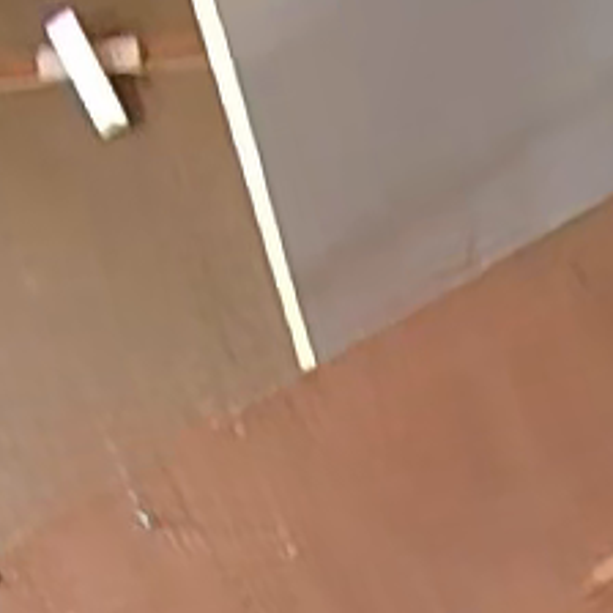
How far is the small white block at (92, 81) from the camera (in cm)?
143.8
